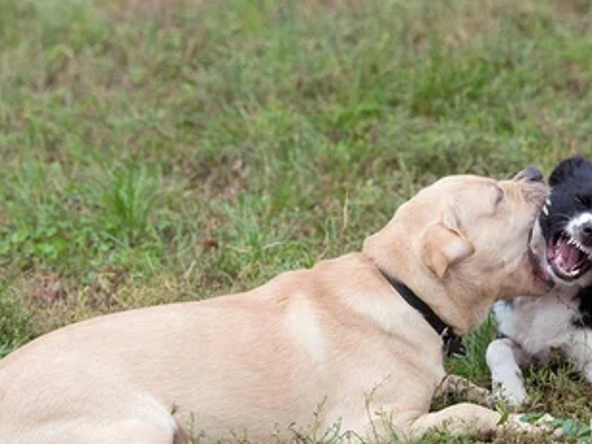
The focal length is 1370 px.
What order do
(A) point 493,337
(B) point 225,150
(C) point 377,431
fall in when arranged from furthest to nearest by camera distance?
(B) point 225,150
(A) point 493,337
(C) point 377,431

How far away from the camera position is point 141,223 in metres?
6.87

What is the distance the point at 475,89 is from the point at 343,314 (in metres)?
3.09

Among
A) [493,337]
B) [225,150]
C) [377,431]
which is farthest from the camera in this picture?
[225,150]

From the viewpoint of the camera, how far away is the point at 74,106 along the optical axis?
8148 millimetres

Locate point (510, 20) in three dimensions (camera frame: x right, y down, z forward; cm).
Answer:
(135, -127, 859)

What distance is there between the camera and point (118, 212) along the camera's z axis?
6.91m

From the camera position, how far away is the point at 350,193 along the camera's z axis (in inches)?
277

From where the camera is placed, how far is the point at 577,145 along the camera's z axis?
7.37m

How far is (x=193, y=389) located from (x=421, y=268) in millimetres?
966

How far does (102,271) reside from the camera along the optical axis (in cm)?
659

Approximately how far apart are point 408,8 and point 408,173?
185 centimetres

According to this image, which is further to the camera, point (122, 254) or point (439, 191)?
point (122, 254)

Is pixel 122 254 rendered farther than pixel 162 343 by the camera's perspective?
Yes

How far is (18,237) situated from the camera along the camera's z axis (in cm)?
689

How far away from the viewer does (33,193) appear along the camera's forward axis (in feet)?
23.6

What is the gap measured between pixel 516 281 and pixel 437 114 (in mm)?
2678

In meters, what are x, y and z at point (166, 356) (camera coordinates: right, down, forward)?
(-0.46, 0.48, 4.92)

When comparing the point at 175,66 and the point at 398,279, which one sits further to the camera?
the point at 175,66

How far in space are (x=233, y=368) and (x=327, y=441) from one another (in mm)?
434

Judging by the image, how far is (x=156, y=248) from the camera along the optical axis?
6.76 m

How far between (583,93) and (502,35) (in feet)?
2.19

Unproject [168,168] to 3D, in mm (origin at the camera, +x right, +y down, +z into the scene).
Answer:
(-704, -296, 7599)
